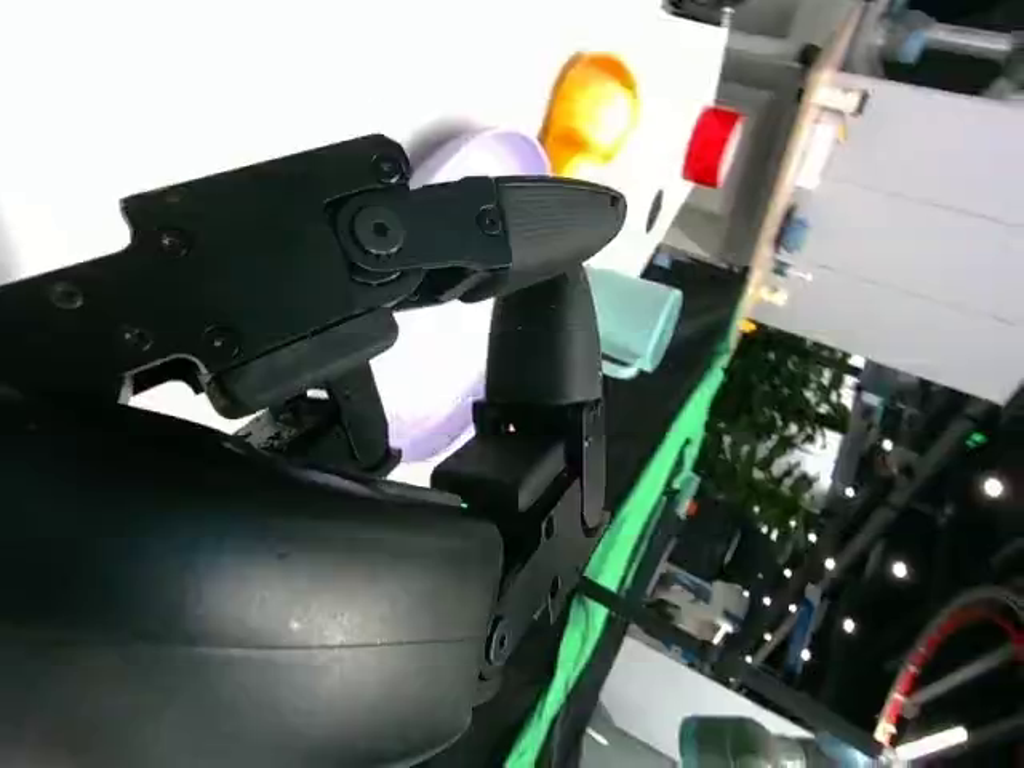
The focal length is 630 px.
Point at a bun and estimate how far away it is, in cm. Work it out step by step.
Position in the image: (588, 100)
Opposite edges: (549, 104), (634, 129)
Apparent span = sqrt((634 - 549)^2 + (129 - 104)^2) = 89 px
True span ≈ 6.0 cm
Distance = focal length * true span / apparent span = 630 * 6.0 / 89 = 42.5 cm
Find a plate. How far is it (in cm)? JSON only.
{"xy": [450, 160], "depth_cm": 27.9}
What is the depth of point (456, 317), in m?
0.39
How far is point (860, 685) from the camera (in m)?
4.88
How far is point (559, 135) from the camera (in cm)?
40.2
